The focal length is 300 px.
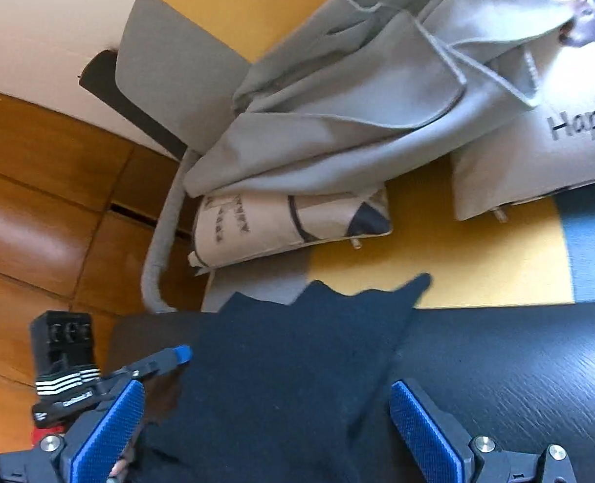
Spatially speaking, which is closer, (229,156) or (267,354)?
(267,354)

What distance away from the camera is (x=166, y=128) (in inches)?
33.56

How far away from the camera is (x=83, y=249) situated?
0.99 metres

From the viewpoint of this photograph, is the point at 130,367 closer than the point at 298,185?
Yes

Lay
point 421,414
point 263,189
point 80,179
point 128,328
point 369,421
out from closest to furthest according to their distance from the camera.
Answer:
1. point 421,414
2. point 369,421
3. point 263,189
4. point 128,328
5. point 80,179

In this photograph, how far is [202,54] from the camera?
21.11 inches

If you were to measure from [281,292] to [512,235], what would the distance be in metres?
0.38

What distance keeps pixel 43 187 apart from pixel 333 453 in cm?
137.7

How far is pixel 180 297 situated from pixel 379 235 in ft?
2.98

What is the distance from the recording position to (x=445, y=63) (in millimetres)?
241

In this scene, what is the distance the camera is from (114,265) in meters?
1.05

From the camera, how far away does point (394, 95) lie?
0.30 meters

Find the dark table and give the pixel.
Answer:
(535,362)

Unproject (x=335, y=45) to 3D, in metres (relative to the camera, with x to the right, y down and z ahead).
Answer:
(0.059, -0.277, 0.354)

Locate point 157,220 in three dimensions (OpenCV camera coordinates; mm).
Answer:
(-600, -109, 1200)

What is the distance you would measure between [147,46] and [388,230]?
2.219 feet

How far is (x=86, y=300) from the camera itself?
956 mm

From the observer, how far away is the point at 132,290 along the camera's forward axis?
1084 millimetres
